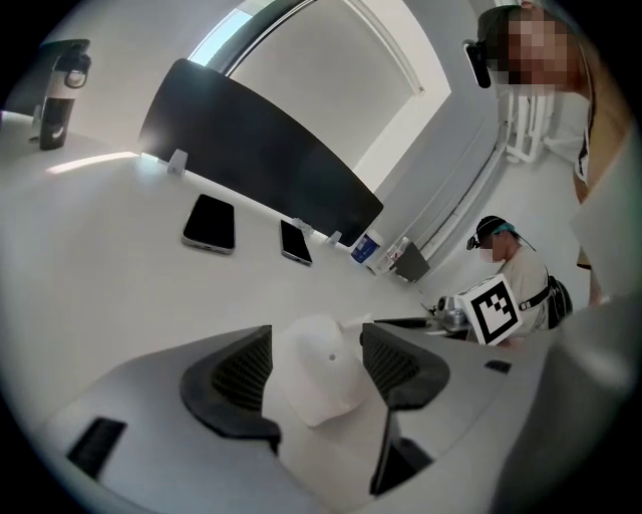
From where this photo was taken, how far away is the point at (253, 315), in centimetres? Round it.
It's roughly 16 cm from the lens.

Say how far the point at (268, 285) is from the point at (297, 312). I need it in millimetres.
Just about 58 mm.

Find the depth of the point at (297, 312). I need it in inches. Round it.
The depth is 8 in.

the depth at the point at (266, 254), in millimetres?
Maybe 269 mm.

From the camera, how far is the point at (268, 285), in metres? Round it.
0.21 m from the camera.

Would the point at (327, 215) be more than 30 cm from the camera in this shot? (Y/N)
Y.

